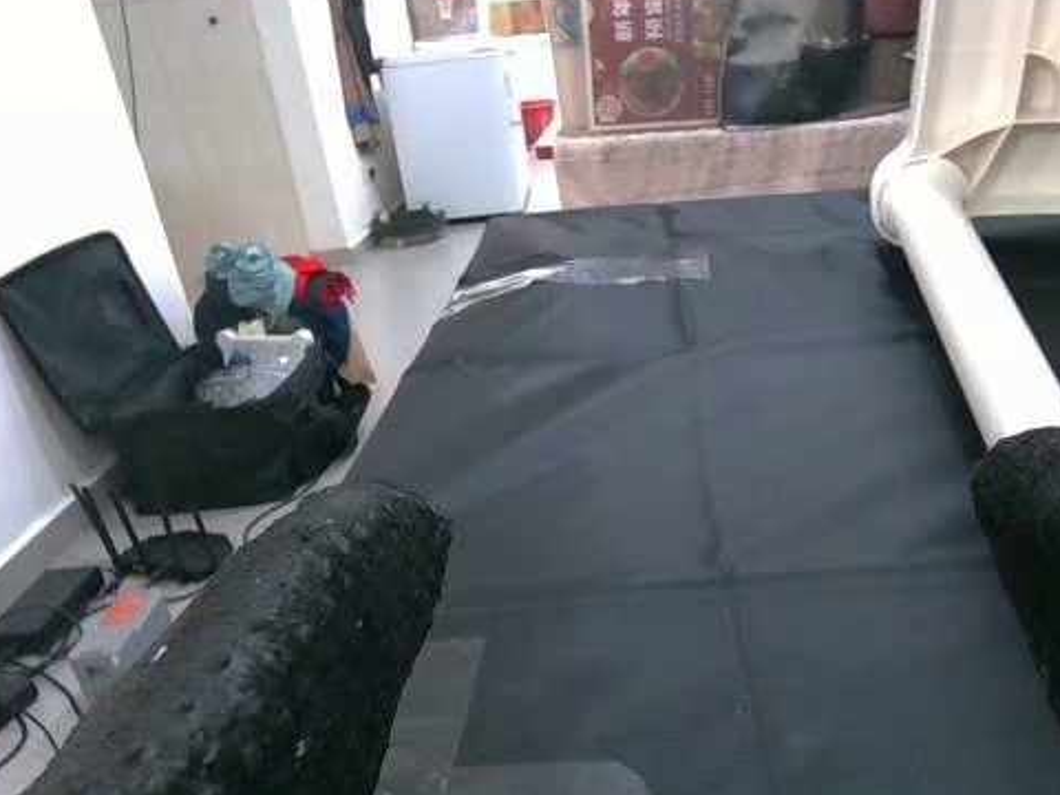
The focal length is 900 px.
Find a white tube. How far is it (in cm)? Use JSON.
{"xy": [1010, 385], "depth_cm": 31.7}
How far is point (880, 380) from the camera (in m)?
0.402
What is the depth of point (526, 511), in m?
0.325
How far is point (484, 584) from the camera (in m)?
0.285
